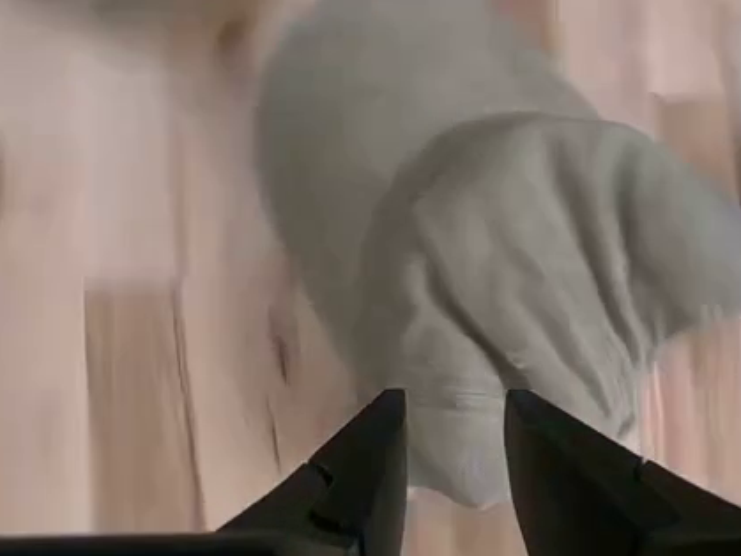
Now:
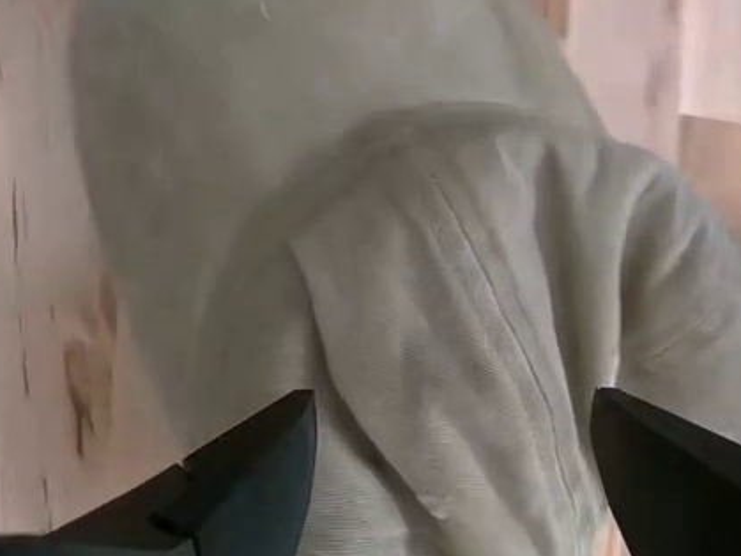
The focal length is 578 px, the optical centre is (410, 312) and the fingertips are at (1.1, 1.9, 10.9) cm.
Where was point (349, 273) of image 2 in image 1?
[446, 220]
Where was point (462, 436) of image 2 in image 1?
[528, 312]
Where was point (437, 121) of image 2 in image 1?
[483, 127]
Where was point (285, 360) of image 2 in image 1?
[412, 281]
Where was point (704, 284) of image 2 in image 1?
[674, 207]
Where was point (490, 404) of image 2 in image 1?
[542, 291]
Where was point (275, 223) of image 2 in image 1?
[396, 201]
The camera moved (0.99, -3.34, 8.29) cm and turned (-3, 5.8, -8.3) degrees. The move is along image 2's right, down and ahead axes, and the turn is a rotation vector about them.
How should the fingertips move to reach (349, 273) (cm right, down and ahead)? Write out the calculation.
Same point in image 1: (446, 220)
Lens distortion: small
Corrected for the turn = (446, 220) rotated by (3, -5.8, 8.3) degrees = (403, 191)
Parallax in y = 191 - 273 = -82 px
Pixels from centre = 191 - 312 = -121 px
Depth = (focal length * move down - pixels from centre * move ahead) / parallax = (578 * (-3.34) - (-121) * 8.29) / (-82) = (-1930.52 - (-1003.09)) / (-82) = -927.43 / (-82) = 11.3 cm
Right of the camera = (x - centre x) * depth / focal length = (349 - 410) * 11.3 / 578 = -1.2 cm
Down from the camera = (y - centre y) * depth / focal length = (273 - 312) * 11.3 / 578 = -0.8 cm
From the fingertips = (right, down, depth) - fingertips = (-1.2, -0.8, 11.3) - (1.1, 1.9, 10.9) = (-2.3, -2.7, 0.4) cm
Between the fingers? no
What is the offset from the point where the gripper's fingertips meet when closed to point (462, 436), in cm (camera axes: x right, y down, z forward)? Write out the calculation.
Same point in image 1: (528, 312)
Lens distortion: small
Corrected for the turn = (528, 312) rotated by (3, -5.8, 8.3) degrees = (469, 295)
Parallax in y = 295 - 436 = -141 px
Pixels from centre = 295 - 312 = -17 px
Depth = (focal length * move down - pixels from centre * move ahead) / parallax = (578 * (-3.34) - (-17) * 8.29) / (-141) = (-1930.52 - (-140.93)) / (-141) = -1789.59 / (-141) = 12.7 cm
Right of the camera = (x - centre x) * depth / focal length = (462 - 410) * 12.7 / 578 = 1.1 cm
Down from the camera = (y - centre y) * depth / focal length = (436 - 312) * 12.7 / 578 = 2.7 cm
From the fingertips = (right, down, depth) - fingertips = (1.1, 2.7, 12.7) - (1.1, 1.9, 10.9) = (0.0, 0.8, 1.8) cm
Between the fingers? maybe
